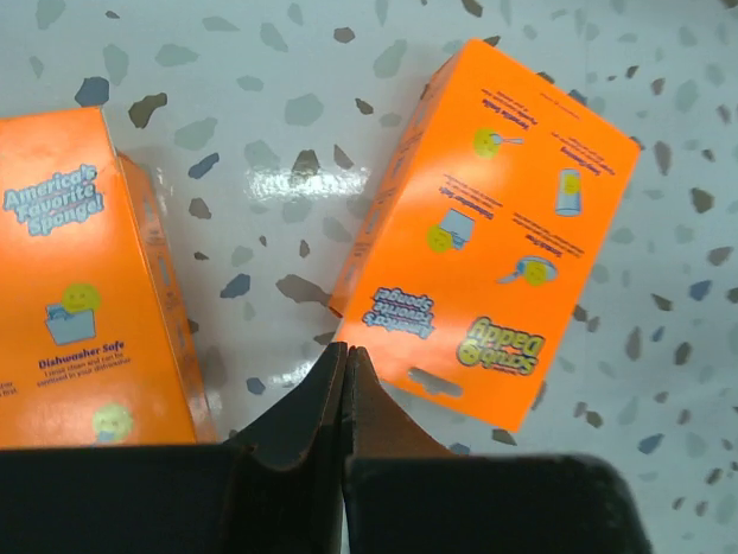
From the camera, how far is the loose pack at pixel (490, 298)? 20.6 cm
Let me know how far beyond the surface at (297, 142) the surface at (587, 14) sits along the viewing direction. 3.5 cm
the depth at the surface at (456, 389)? 20.5 cm
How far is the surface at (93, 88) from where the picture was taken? 20.0 cm
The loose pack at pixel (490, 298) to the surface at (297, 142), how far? 11.7 cm
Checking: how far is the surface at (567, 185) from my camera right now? 21.1 cm
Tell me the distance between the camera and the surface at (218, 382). 22.1 cm
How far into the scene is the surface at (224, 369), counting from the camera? 22.1 cm
